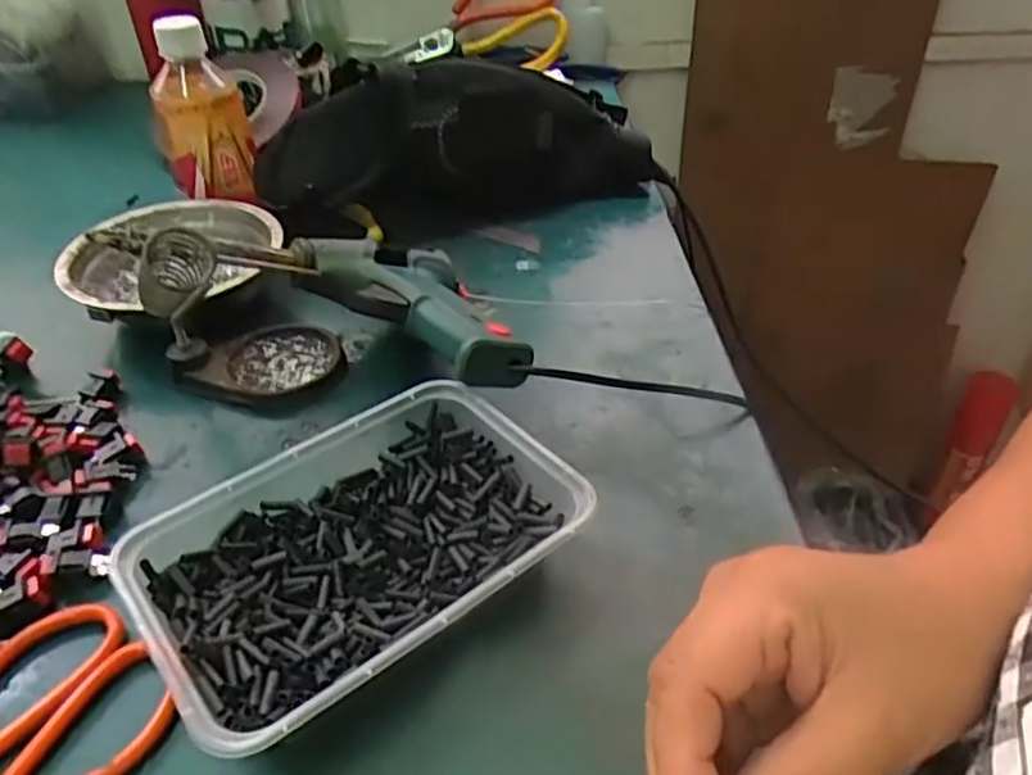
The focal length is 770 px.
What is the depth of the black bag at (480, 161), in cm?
56.2
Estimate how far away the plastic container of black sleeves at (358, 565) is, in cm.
31.0
